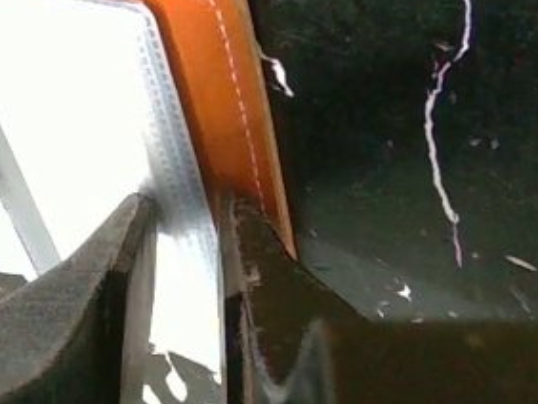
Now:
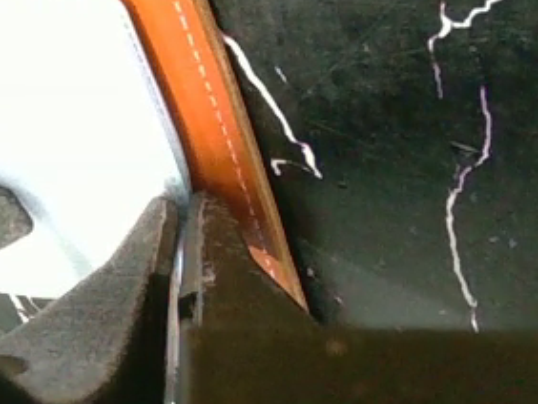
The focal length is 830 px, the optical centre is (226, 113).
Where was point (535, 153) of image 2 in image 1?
[517, 37]
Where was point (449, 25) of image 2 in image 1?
out of view
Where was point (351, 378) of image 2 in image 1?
on the gripper
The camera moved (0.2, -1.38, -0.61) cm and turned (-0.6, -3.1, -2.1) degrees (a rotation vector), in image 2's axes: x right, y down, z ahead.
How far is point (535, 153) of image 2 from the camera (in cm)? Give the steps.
In image 1: (517, 37)
Lens distortion: small
With the camera's turn undone = (517, 37) rotated by (0.6, 3.1, 2.1) degrees = (572, 38)
Parallax in y = 38 - 153 = -115 px
Pixels from centre = 38 - 113 = -75 px
Depth = (focal length × move down - pixels from centre × move ahead) / parallax = (830 × (-1.38) - (-75) × (-0.61)) / (-115) = (-1145.4 - 45.75) / (-115) = -1191.15 / (-115) = 10.4 cm
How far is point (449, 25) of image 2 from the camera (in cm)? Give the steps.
In image 1: out of view, so can't triangulate
Depth by eye ≈ 9.9 cm
